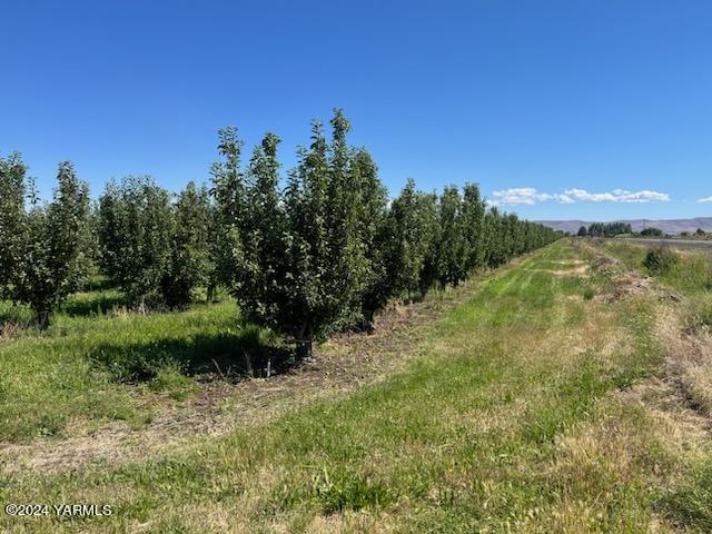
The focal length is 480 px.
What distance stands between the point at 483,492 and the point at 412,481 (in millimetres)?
685

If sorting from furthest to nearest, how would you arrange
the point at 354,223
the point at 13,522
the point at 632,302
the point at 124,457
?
the point at 632,302 > the point at 354,223 > the point at 124,457 > the point at 13,522

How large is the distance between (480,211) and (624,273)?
9.95 m

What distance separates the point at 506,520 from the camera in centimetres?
407

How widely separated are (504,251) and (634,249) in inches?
770

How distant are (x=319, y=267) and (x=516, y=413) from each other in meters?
4.99

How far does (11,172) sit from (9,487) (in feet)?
42.9

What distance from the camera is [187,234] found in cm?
1919

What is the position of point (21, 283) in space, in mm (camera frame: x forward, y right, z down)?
(13258, -9187, 443)

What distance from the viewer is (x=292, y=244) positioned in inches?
384

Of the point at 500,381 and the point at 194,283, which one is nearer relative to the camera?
the point at 500,381

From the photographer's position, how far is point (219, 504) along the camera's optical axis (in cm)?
441

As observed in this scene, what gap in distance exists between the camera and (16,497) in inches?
184

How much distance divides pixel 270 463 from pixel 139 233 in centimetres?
1462

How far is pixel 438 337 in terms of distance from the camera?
1373 centimetres

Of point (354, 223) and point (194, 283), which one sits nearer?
point (354, 223)

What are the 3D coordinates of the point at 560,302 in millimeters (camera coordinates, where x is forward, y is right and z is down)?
(21016, 8893, 1527)

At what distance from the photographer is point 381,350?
12430 millimetres

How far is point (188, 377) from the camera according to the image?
30.3 feet

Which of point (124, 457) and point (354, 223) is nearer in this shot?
point (124, 457)

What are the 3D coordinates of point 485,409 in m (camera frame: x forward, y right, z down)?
(7.04, 1.89, 2.09)

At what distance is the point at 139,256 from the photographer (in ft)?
56.9

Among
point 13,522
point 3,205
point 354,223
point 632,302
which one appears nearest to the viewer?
point 13,522
